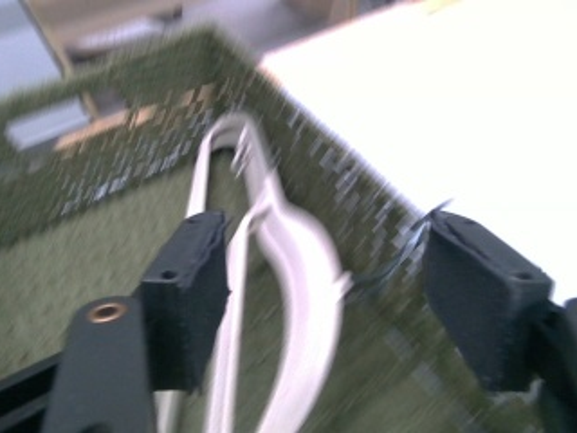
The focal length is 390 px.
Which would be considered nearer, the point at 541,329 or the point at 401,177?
the point at 541,329

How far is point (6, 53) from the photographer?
1.10 m

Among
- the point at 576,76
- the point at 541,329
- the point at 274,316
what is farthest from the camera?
the point at 576,76

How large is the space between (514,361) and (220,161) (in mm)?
326

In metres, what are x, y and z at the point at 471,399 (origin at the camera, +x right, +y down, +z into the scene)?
(0.100, 0.100, 0.213)

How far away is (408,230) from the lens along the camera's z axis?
0.610 feet

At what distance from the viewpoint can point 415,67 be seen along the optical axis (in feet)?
1.50

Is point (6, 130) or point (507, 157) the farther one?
point (507, 157)

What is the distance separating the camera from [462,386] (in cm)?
21.6

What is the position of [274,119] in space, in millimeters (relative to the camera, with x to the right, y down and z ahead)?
(-9, -67, 269)

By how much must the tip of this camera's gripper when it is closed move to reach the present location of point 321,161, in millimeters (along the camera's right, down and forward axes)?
(11, -39, 121)

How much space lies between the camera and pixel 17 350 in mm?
268

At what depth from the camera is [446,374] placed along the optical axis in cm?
22.4

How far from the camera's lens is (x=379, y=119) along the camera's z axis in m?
0.40

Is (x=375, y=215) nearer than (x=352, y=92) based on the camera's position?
Yes

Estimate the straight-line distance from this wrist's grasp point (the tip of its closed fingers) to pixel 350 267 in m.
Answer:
0.16

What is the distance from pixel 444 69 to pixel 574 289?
0.29m

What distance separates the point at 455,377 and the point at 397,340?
42mm

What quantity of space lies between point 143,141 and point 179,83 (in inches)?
2.34

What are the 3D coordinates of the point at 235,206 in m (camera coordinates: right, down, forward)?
(-0.045, -0.009, 0.334)

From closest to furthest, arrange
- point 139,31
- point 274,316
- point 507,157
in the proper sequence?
point 274,316, point 507,157, point 139,31

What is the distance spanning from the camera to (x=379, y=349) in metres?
0.25

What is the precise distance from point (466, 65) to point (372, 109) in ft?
0.45

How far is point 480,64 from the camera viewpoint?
0.45m

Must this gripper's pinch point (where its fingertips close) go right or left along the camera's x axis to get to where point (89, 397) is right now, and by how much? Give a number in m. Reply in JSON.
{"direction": "left", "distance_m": 0.035}

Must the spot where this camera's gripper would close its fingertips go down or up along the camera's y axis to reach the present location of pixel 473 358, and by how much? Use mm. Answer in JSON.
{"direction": "down", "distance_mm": 23}

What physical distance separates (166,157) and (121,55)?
0.10 metres
